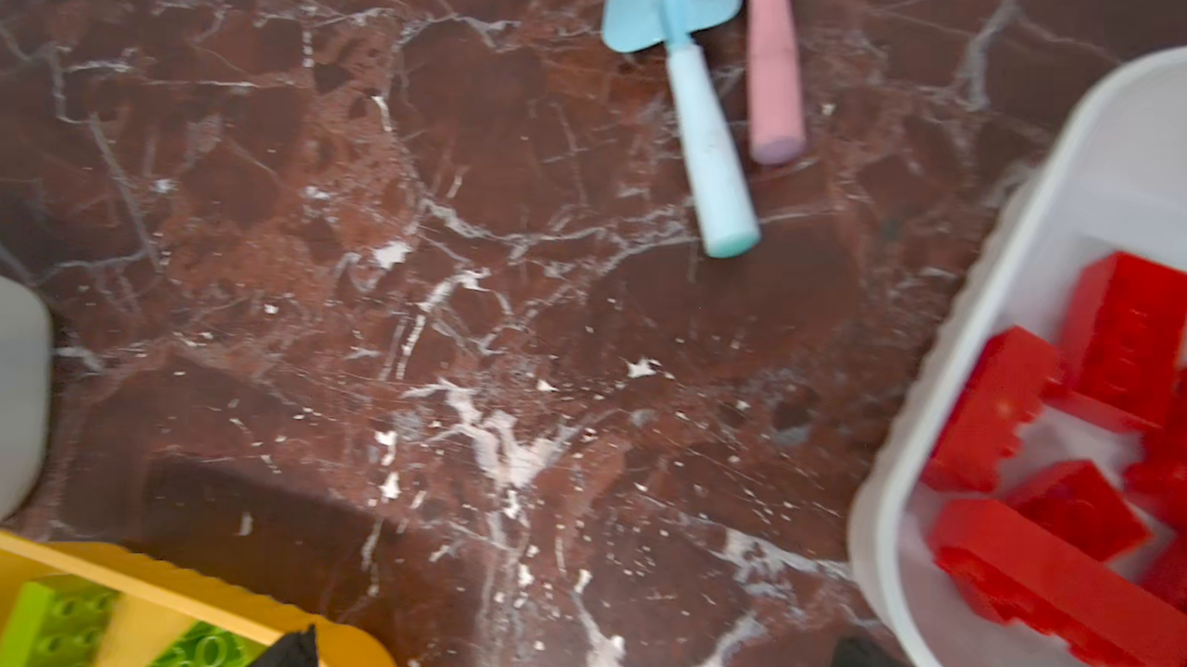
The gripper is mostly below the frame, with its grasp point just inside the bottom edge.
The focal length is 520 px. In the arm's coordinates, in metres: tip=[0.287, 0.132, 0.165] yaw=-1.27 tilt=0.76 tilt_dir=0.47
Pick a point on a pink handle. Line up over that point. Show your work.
Pink handle: pixel (778, 130)
Where the gripper would land: (613, 573)
Gap right in the picture ≈ 0.087 m
Gap up in the picture ≈ 0.194 m
Picture right, in the arm's axes = (cos(yaw), sin(yaw)) = (cos(-1.27), sin(-1.27)) = (0.296, -0.955)
Picture up, in the arm's axes = (-sin(yaw), cos(yaw)) = (0.955, 0.296)
Move = gap right · picture right + gap up · picture up = 0.087 · (0.296, -0.955) + 0.194 · (0.955, 0.296) = (0.211, -0.026) m
Goal = tip + move = (0.287, 0.132) + (0.211, -0.026) = (0.498, 0.106) m
Length of the move = √(0.211² + (-0.026)²) = 0.213 m
Lined up to begin with (within 0.02 m)? 0.213 ≥ 0.02, so no
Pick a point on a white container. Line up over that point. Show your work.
White container: pixel (1184, 172)
Where the gripper would land: (613, 573)
Gap right in the picture ≈ 0.249 m
Gap up in the picture ≈ 0.156 m
Picture right, in the arm's axes = (cos(yaw), sin(yaw)) = (cos(-1.27), sin(-1.27)) = (0.296, -0.955)
Picture up, in the arm's axes = (-sin(yaw), cos(yaw)) = (0.955, 0.296)
Move = gap right · picture right + gap up · picture up = 0.249 · (0.296, -0.955) + 0.156 · (0.955, 0.296) = (0.223, -0.192) m
Goal = tip + move = (0.287, 0.132) + (0.223, -0.192) = (0.510, -0.060) m
Length of the move = √(0.223² + (-0.192)²) = 0.294 m
Lined up to begin with (within 0.02 m)? 0.294 ≥ 0.02, so no
